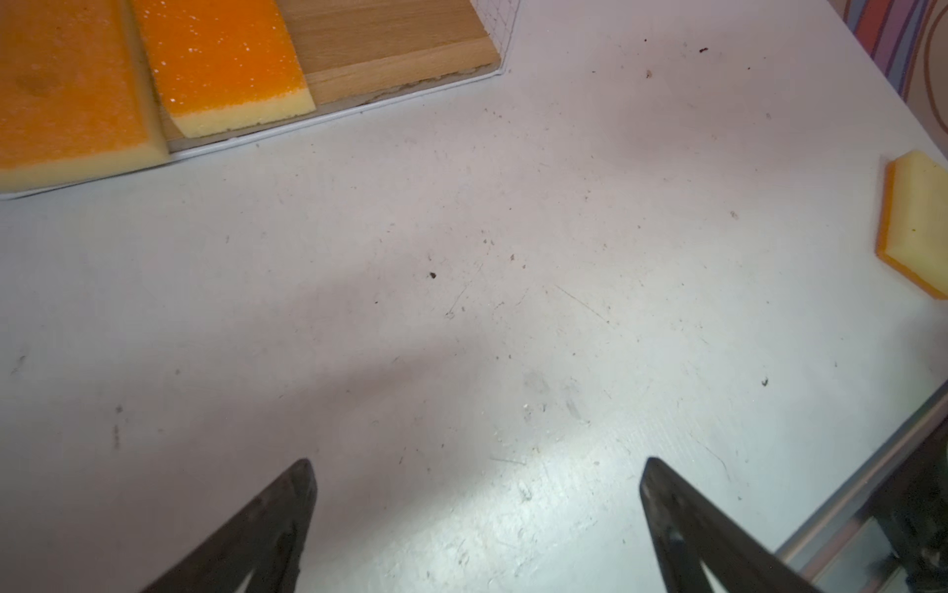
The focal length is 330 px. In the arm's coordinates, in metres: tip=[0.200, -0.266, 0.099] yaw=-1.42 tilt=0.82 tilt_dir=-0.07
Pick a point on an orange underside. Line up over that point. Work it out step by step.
Orange underside: at (218, 46)
Going straight down, the gripper lands at: (435, 449)
Offset right in the picture ≈ -0.130 m
Offset up in the picture ≈ 0.196 m
Picture right, in the arm's axes = (cos(yaw), sin(yaw)) = (cos(-1.42), sin(-1.42)) = (0.150, -0.989)
Picture up, in the arm's axes = (-sin(yaw), cos(yaw)) = (0.989, 0.150)
Move = offset right · picture right + offset up · picture up = -0.130 · (0.150, -0.989) + 0.196 · (0.989, 0.150) = (0.174, 0.158) m
Target = tip + move = (0.200, -0.266) + (0.174, 0.158) = (0.374, -0.108) m
Distance to move = √(0.174² + 0.158²) = 0.235 m
Already lined up (within 0.02 m)? 0.235 ≥ 0.02, so no
